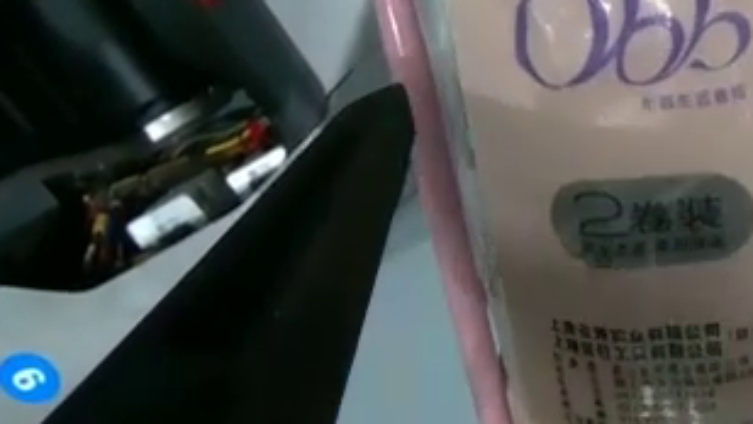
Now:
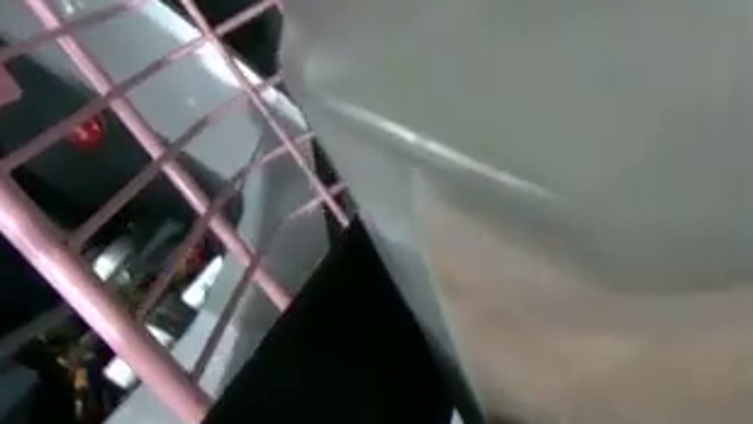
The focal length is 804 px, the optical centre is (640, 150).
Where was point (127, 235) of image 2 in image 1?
[202, 99]
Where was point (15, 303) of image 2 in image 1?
[71, 129]
